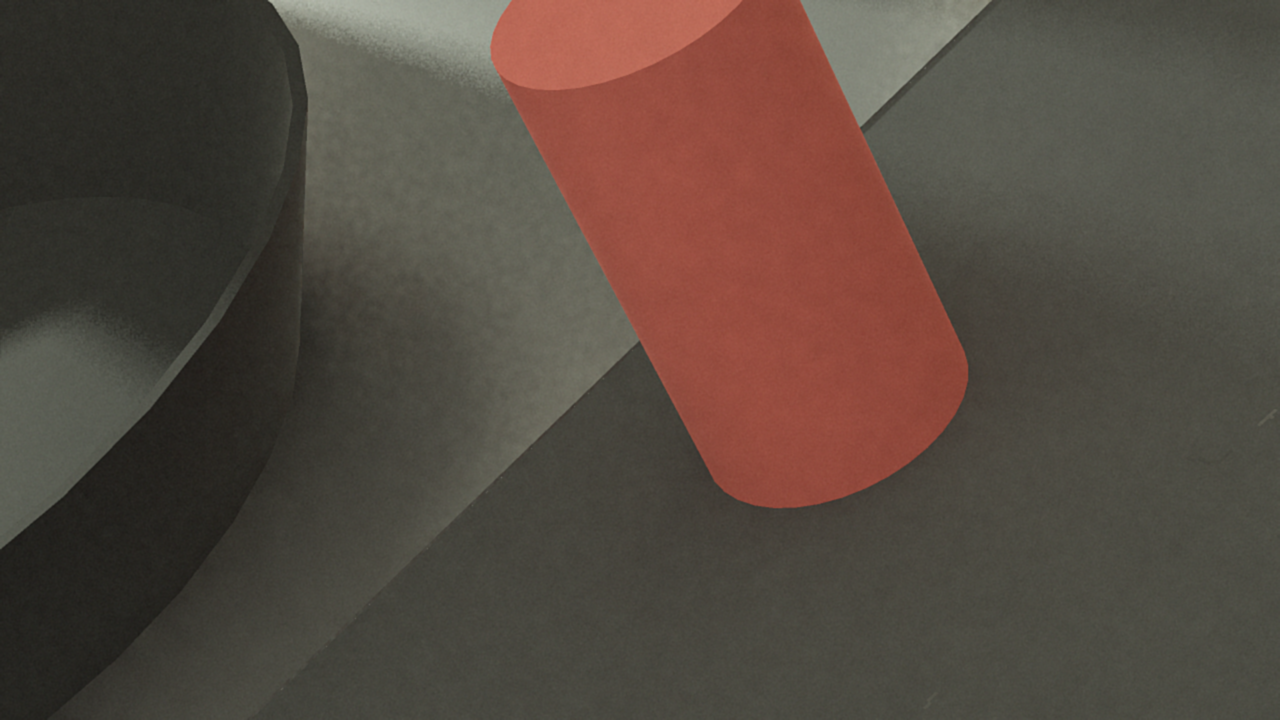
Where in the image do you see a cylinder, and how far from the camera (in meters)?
(741, 234), 0.526 meters

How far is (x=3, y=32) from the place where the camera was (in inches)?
28.67

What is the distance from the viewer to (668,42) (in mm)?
512

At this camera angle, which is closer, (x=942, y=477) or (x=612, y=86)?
(x=612, y=86)

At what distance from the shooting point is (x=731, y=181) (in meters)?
0.521

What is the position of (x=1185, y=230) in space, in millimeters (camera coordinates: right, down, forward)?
(87, -21, 571)

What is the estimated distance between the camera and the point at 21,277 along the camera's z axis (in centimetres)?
71.1

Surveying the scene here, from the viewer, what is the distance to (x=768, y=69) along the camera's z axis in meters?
0.518

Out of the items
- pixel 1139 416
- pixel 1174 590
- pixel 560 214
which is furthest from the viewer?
pixel 560 214

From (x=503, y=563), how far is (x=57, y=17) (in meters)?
0.199

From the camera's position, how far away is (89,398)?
2.175ft

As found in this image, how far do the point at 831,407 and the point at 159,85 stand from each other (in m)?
0.211

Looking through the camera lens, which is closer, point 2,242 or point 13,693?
point 13,693

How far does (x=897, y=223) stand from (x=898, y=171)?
71 mm

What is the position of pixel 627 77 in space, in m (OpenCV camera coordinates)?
(-0.002, -0.040, 0.510)

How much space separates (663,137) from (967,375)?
0.077m

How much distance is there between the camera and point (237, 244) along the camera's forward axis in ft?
2.247

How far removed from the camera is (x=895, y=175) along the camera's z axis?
618mm
